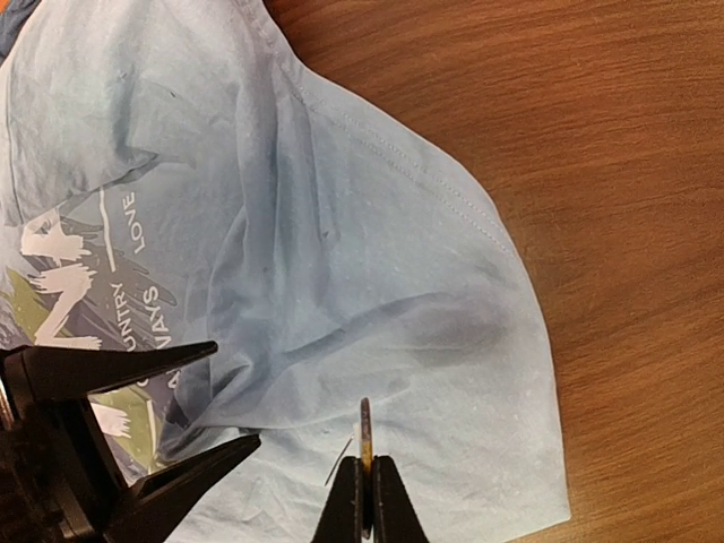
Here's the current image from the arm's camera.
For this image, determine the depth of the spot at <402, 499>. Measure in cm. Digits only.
7.0
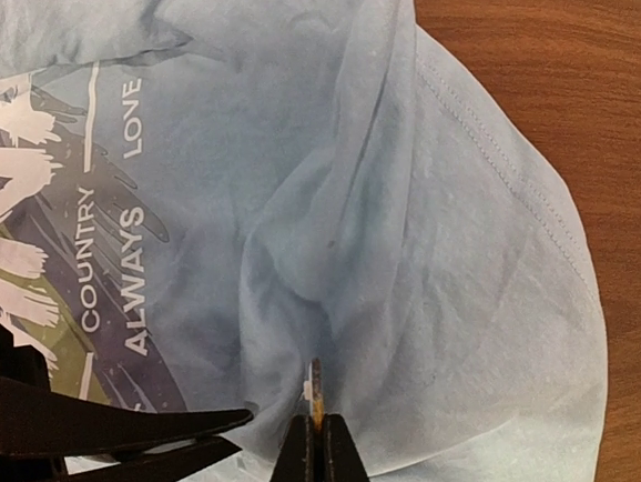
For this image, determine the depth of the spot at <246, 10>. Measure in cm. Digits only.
13.4
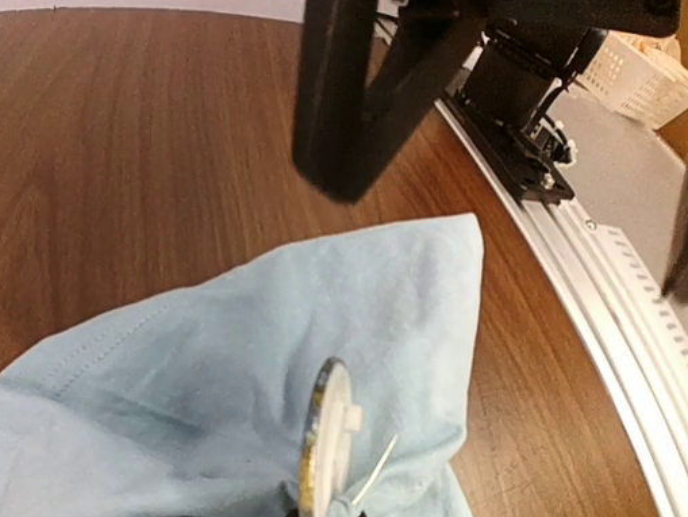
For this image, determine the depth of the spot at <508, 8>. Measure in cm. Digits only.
10.3
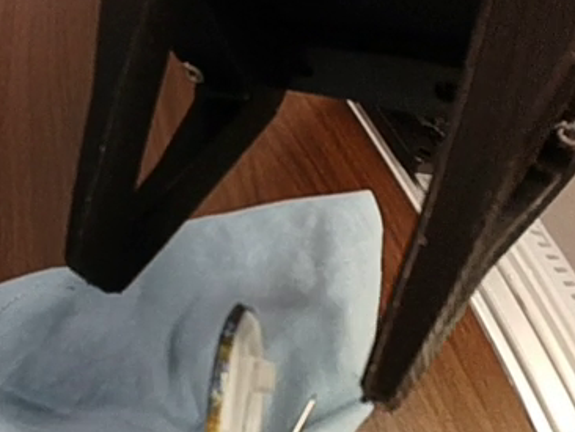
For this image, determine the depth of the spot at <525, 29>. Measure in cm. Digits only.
5.9
